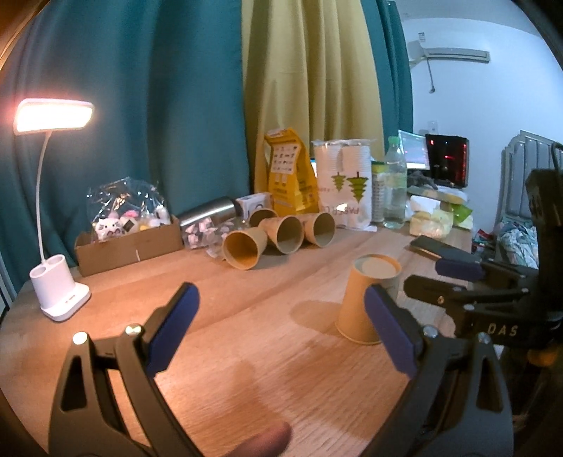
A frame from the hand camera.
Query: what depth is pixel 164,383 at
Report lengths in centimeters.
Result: 14.8 cm.
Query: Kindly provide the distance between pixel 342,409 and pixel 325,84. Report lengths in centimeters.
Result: 91.7 cm.
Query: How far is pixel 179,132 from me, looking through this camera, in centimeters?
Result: 44.3 cm.
